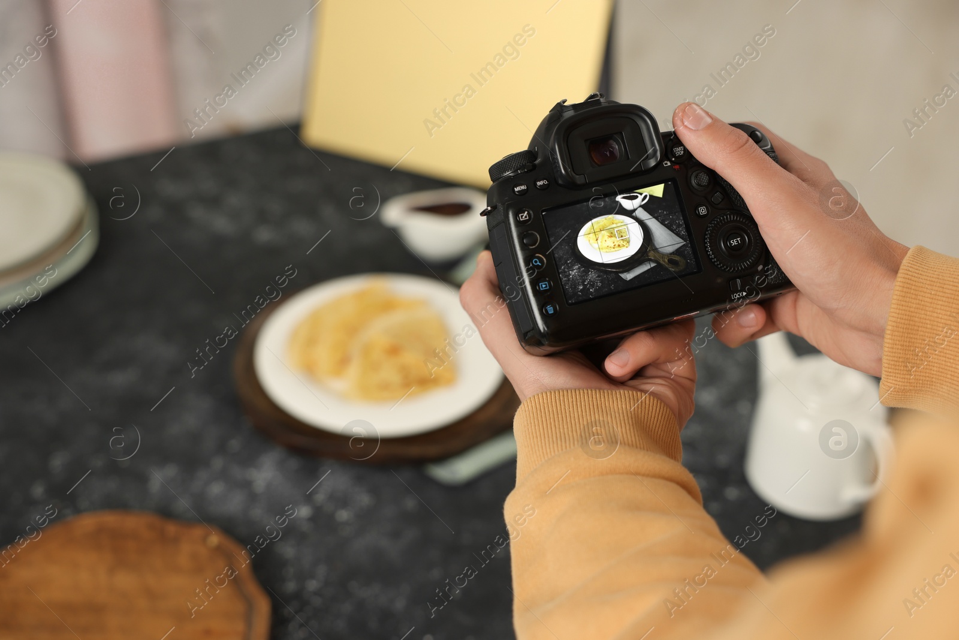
[request] I need to know which of the small white bowl and pixel (802, 475) is farther from the camera.
[reply] small white bowl
[request] I need to know which of the white ceramic pitcher and pixel (375, 370) is farther from the camera.
[reply] pixel (375, 370)
[request] What is the Euclidean distance between the small white bowl @ (437, 225) and the white ceramic pitcher @ (816, 433)? (in cm) Round it. Leave out the unit.
[reply] 49
[request] depth from camera for the white plate with crepes @ (386, 412)
(in cm) Round it. Leave out the unit.
[reply] 98
[request] Estimate the distance that separates pixel (375, 370) and the white plate with crepes @ (386, 412). (in cm) Round it. Leave out the unit.
[reply] 5
[request] What's the z-distance of pixel (419, 476) from the camera? (in cm) Round it. Leave out the unit.
[reply] 96
[request] How far away does pixel (81, 449) sit from the point where this was shot? (in cm) Round it. Leave out the unit.
[reply] 98
